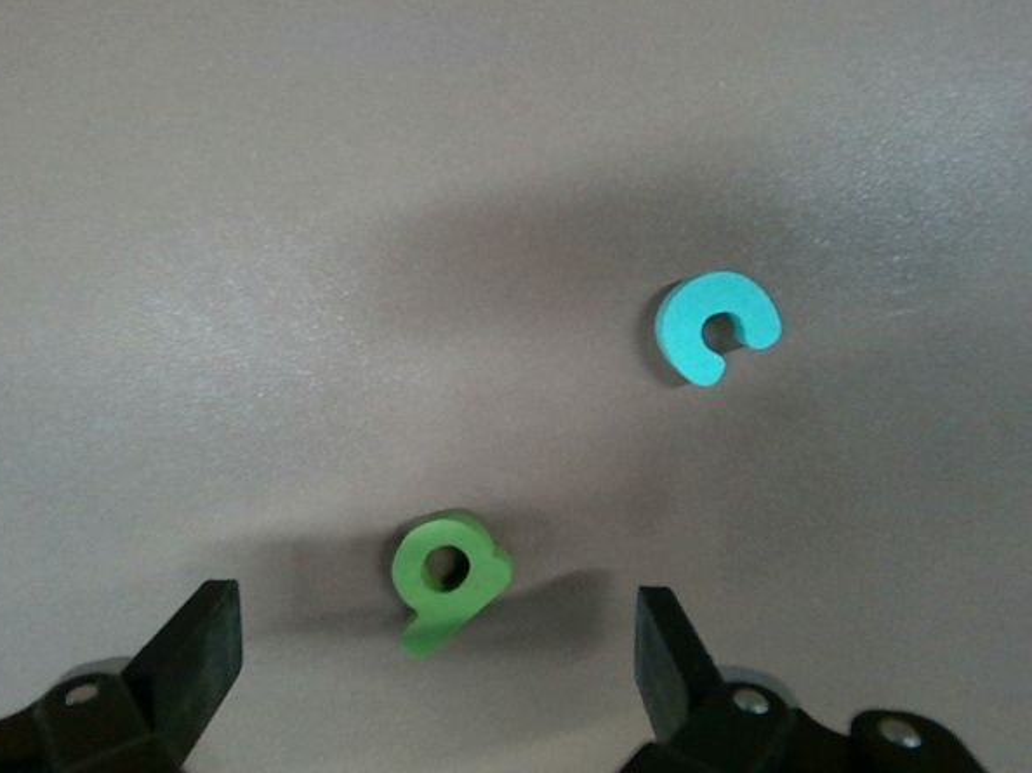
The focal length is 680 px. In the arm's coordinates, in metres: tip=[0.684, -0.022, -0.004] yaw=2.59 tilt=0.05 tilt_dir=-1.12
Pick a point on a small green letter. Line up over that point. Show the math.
Small green letter: at (443, 607)
Where the gripper would land: (439, 618)
Error right in the image ≈ 0.001 m
Error up in the image ≈ 0.006 m
Image right, in the arm's axes = (cos(yaw), sin(yaw)) = (cos(2.59), sin(2.59)) = (-0.852, 0.524)
Image up, in the arm's axes = (-sin(yaw), cos(yaw)) = (-0.524, -0.852)
Move = error right × image right + error up × image up = 0.001 × (-0.852, 0.524) + 0.006 × (-0.524, -0.852) = (-0.004, -0.005) m
New position = tip + move = (0.684, -0.022) + (-0.004, -0.005) = (0.680, -0.027) m
Length of the move = √((-0.004)² + (-0.005)²) = 0.006 m
Lined up before moving (within 0.02 m)? 0.006 < 0.02, so yes
